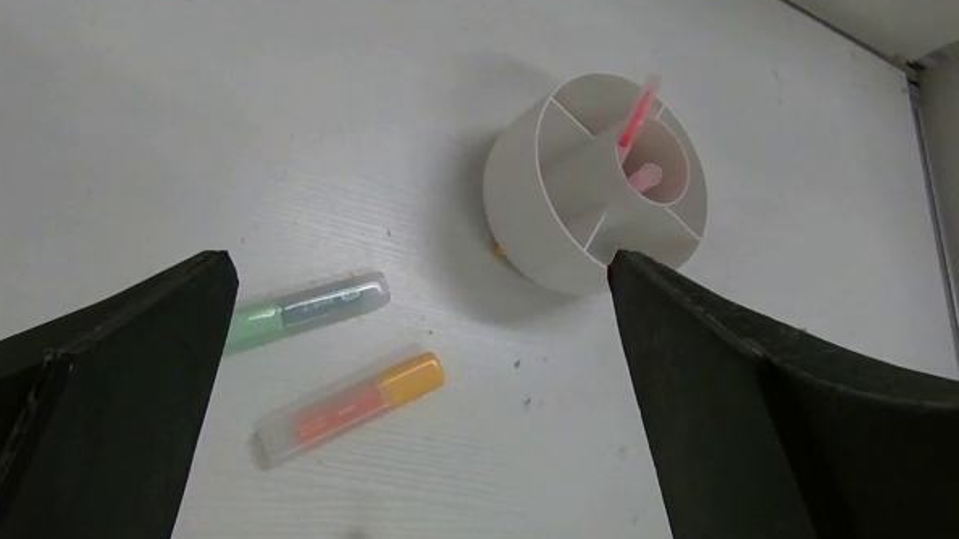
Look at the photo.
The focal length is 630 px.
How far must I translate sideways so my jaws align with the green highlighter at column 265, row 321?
Left: 10.0 cm.
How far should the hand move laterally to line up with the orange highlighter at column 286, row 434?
Left: 8.6 cm.
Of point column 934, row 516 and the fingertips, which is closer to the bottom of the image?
Point column 934, row 516.
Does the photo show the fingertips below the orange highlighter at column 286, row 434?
No.
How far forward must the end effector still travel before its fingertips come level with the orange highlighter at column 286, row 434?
3.9 cm.
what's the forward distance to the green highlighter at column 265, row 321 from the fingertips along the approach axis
9.3 cm.
